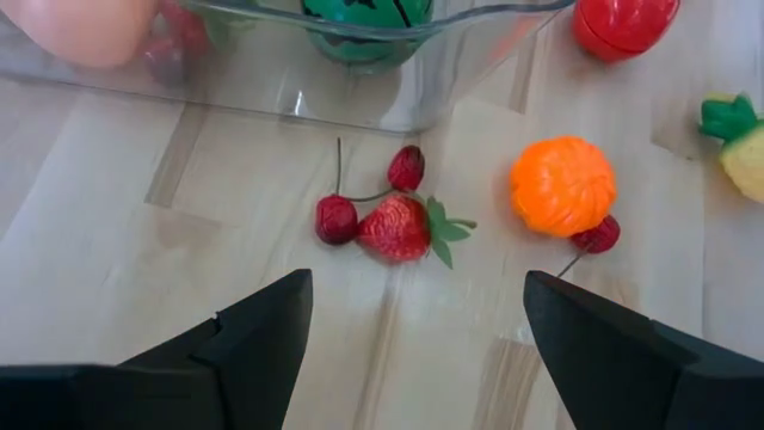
Operator: Are my fingertips within 10 cm of the strawberry at column 395, row 227?
A. Yes
B. No
Robot: A.
